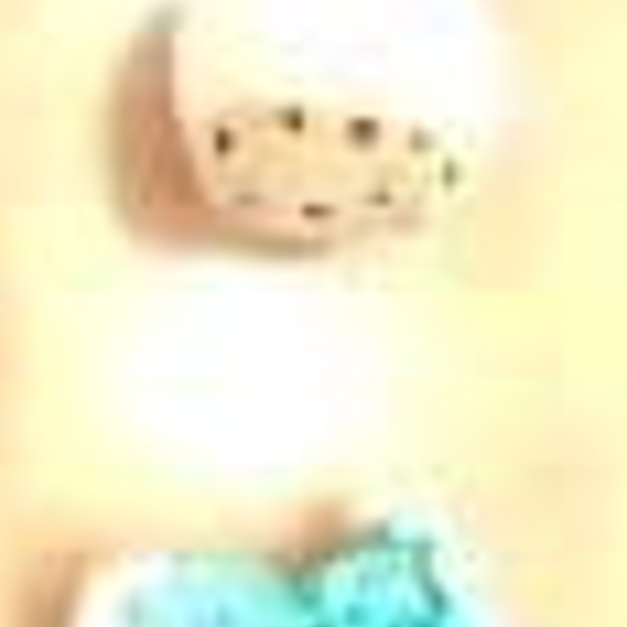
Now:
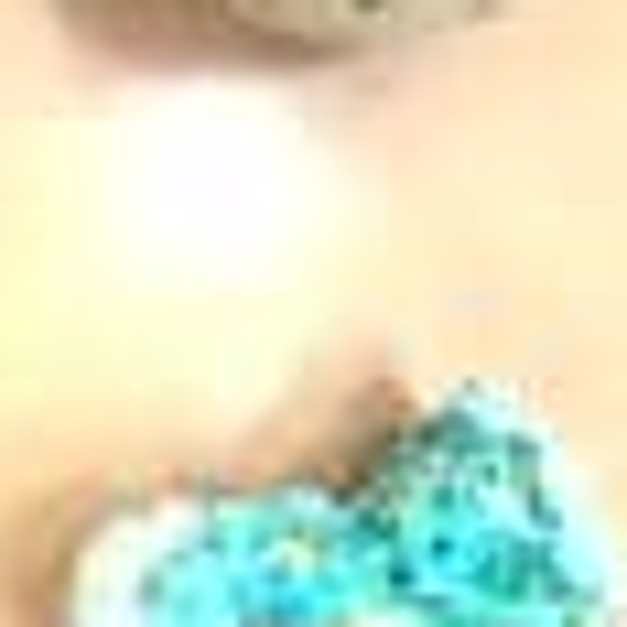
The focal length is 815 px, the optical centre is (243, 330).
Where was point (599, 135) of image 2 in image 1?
[526, 324]
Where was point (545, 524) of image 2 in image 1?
[436, 605]
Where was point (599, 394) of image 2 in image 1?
[511, 519]
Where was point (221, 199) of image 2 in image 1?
[213, 350]
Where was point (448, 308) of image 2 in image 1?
[387, 449]
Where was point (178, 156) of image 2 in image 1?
[185, 317]
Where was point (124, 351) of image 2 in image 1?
[132, 450]
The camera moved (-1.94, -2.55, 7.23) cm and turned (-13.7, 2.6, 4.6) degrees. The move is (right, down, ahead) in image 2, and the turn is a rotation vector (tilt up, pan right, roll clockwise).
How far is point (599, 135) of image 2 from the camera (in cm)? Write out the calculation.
Same point in image 1: (526, 324)
Lens distortion: too large to triangulate
Estimated depth ≈ 25.9 cm
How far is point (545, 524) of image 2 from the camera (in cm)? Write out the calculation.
Same point in image 1: (436, 605)
Lens distortion: too large to triangulate
Estimated depth ≈ 18.8 cm
